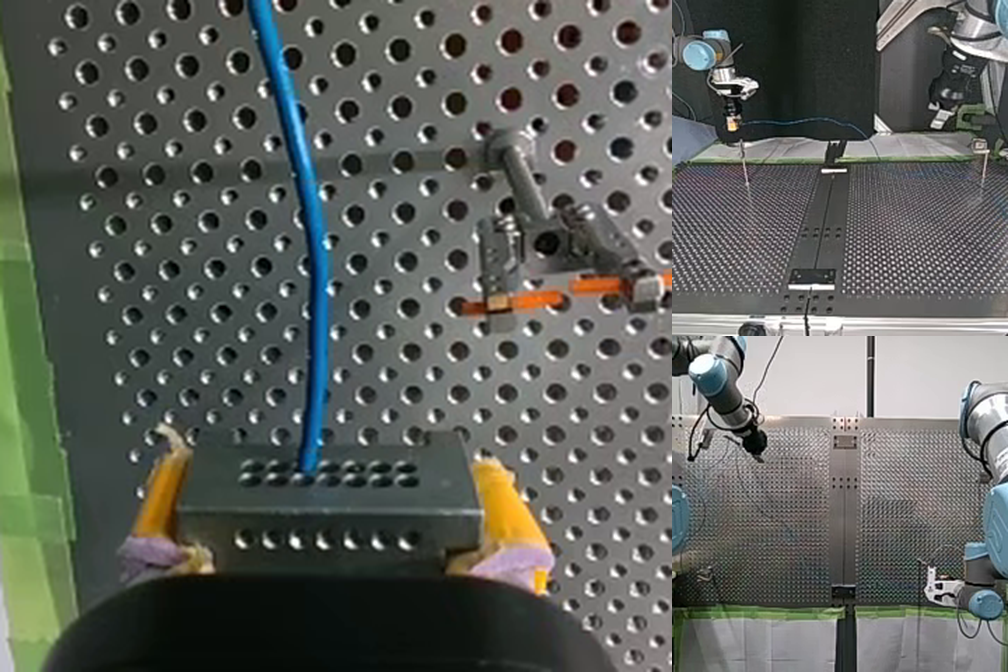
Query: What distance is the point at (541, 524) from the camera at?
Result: 0.382 metres.
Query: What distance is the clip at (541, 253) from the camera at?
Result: 0.212 metres.
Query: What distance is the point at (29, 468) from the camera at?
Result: 0.404 metres.
